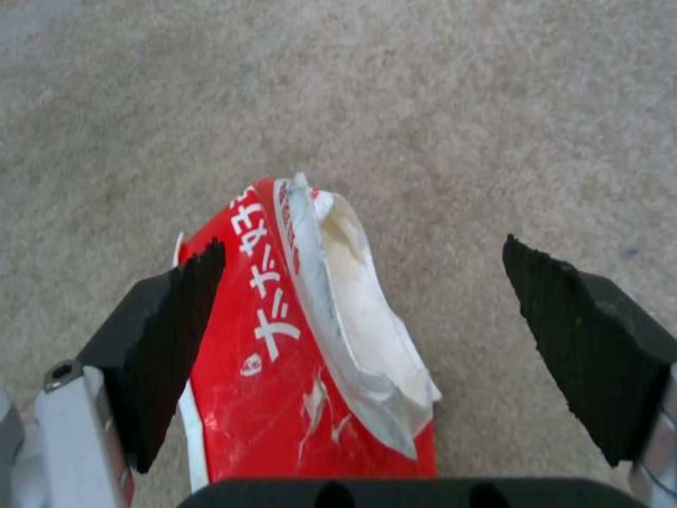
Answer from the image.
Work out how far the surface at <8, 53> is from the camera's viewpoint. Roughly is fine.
34 cm

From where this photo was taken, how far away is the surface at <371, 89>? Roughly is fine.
25 cm

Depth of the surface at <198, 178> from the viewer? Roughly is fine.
23 cm

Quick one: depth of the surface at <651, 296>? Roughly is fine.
16 cm

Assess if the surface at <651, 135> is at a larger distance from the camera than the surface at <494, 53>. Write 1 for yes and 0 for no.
0

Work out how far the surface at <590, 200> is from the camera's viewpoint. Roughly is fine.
19 cm

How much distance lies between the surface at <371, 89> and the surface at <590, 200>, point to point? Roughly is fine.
15 cm

